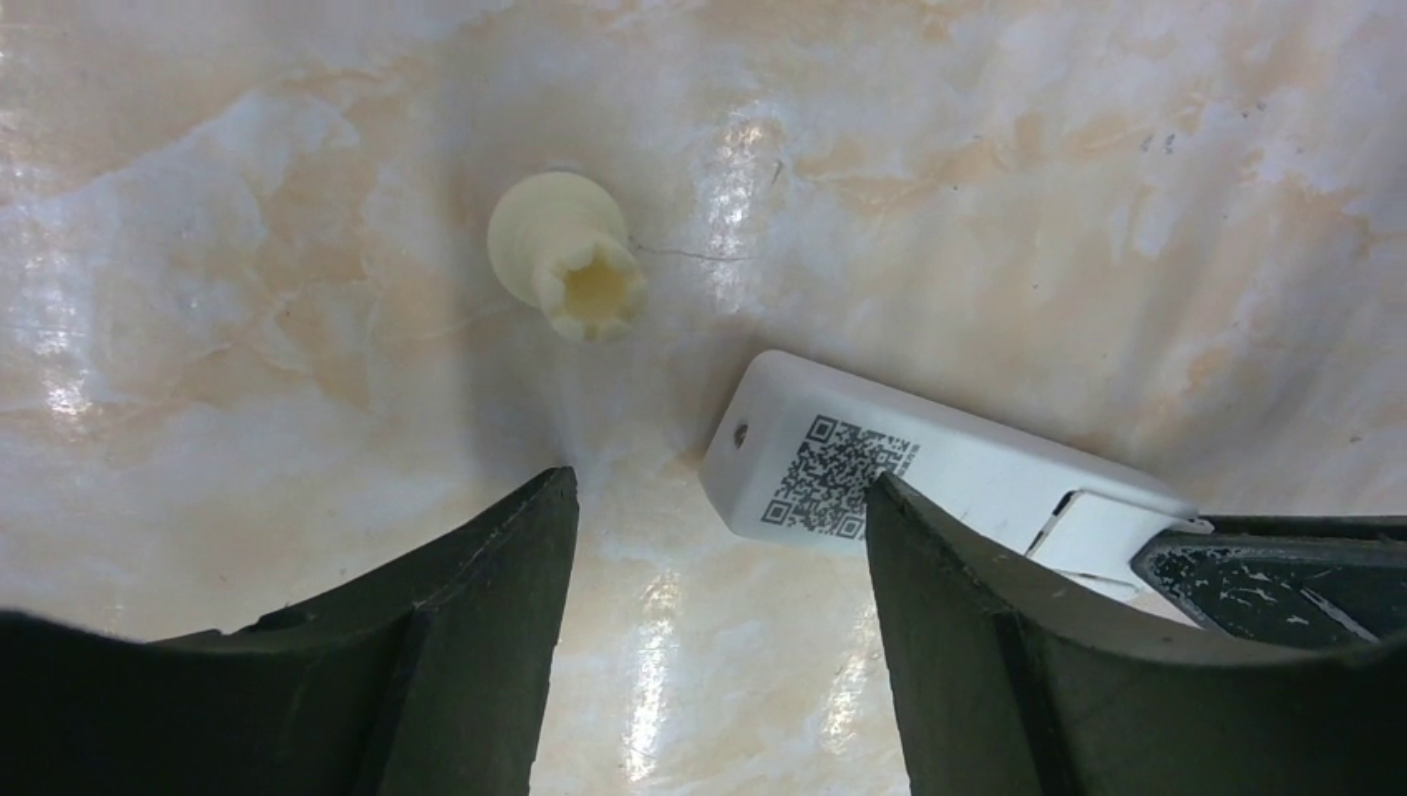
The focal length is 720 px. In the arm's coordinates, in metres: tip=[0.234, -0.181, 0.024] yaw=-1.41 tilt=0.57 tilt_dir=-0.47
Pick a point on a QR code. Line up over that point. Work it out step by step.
QR code: at (847, 451)
Going straight down, the gripper lands at: (715, 491)
Offset right in the image ≈ 0.025 m
Offset up in the image ≈ 0.009 m
Image right, in the arm's axes = (cos(yaw), sin(yaw)) = (cos(-1.41), sin(-1.41)) = (0.160, -0.987)
Image up, in the arm's axes = (-sin(yaw), cos(yaw)) = (0.987, 0.160)
Move = offset right × image right + offset up × image up = 0.025 × (0.160, -0.987) + 0.009 × (0.987, 0.160) = (0.013, -0.023) m
Goal = tip + move = (0.234, -0.181) + (0.013, -0.023) = (0.247, -0.204) m
Distance to move = √(0.013² + (-0.023)²) = 0.026 m
Lined up to begin with (within 0.02 m)? 0.026 ≥ 0.02, so no
